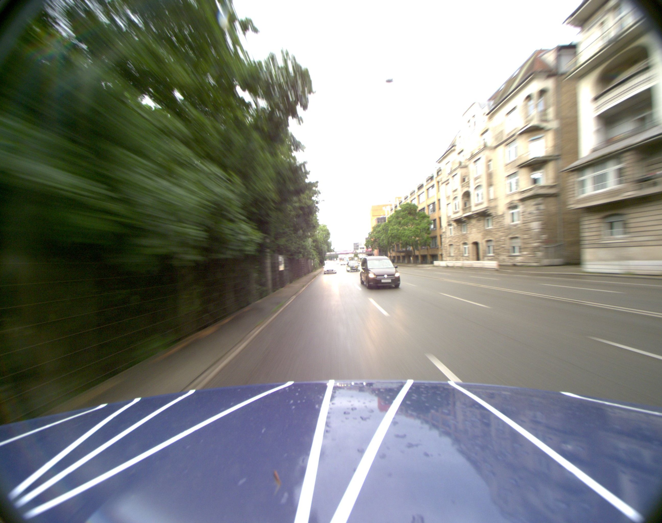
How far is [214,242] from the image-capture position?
4.80 metres

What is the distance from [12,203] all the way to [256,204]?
429 centimetres

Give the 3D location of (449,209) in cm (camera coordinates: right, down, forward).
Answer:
(1951, -902, 3858)

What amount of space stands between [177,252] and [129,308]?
106 inches

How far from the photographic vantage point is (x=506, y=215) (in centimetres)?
2568

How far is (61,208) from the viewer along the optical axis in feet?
6.24

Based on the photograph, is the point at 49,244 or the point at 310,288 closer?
the point at 49,244

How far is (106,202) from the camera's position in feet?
9.74

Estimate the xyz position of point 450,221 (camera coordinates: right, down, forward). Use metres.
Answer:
(19.21, -6.91, 37.92)

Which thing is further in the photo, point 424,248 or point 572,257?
point 424,248

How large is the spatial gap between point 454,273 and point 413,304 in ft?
50.2

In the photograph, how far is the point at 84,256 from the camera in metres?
2.47

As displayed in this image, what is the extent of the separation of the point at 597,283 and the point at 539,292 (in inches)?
199

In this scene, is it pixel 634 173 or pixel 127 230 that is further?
pixel 634 173

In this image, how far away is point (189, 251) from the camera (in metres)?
3.67

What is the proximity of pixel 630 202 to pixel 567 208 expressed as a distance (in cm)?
736

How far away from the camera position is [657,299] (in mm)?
7497

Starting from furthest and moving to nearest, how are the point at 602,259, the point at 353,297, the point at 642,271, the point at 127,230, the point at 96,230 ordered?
the point at 602,259 > the point at 642,271 > the point at 353,297 > the point at 127,230 > the point at 96,230

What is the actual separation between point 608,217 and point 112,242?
1038 inches

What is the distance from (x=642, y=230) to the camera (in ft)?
47.6

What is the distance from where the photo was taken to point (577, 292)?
932 centimetres

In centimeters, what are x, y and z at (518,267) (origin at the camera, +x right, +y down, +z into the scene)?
(1906, 34, 2376)

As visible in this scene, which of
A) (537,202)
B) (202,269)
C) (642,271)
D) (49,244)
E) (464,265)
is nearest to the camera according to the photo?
(49,244)
